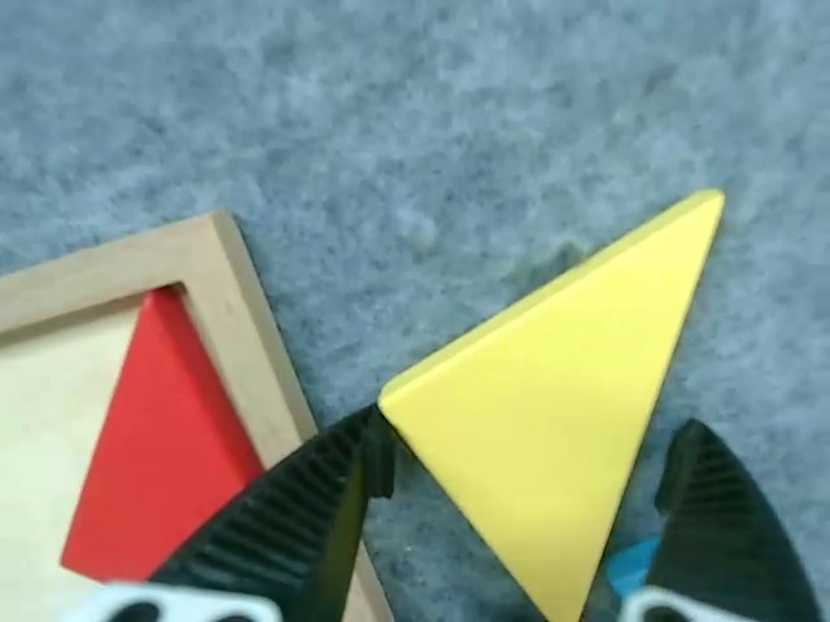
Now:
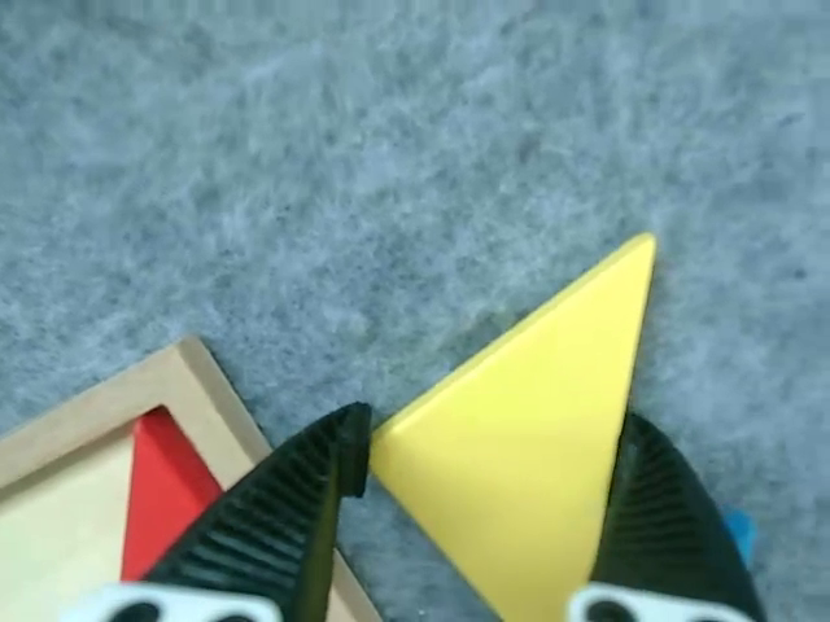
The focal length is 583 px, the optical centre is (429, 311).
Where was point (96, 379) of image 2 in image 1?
[97, 239]
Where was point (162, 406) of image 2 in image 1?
[179, 284]
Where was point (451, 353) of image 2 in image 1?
[513, 286]
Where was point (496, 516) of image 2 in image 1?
[524, 463]
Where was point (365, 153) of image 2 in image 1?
[478, 43]
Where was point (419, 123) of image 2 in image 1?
[548, 24]
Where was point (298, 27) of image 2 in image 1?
out of view
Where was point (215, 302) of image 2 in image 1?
[260, 178]
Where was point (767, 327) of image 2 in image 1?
out of view
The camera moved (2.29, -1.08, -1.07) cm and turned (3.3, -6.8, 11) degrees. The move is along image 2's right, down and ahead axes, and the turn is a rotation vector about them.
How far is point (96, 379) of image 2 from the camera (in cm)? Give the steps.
Match in image 1: (97, 239)
Lens distortion: small
With the camera's turn undone = (97, 239) rotated by (-3.3, 6.8, -11) degrees = (180, 330)
Parallax in x = 180 - 96 = 84 px
Pixels from centre = 180 - 429 = -249 px
Depth = (focal length * move right - pixels from centre * move ahead) / parallax = (583 * 2.29 - (-249) * (-1.07)) / 84 = (1335.07 - 266.43) / 84 = 1068.64 / 84 = 12.7 cm
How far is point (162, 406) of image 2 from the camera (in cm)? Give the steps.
Match in image 1: (179, 284)
Lens distortion: small
With the camera's turn undone = (179, 284) rotated by (-3.3, 6.8, -11) degrees = (259, 358)
Parallax in x = 259 - 162 = 97 px
Pixels from centre = 259 - 429 = -170 px
Depth = (focal length * move right - pixels from centre * move ahead) / parallax = (583 * 2.29 - (-170) * (-1.07)) / 97 = (1335.07 - 181.9) / 97 = 1153.17 / 97 = 11.9 cm
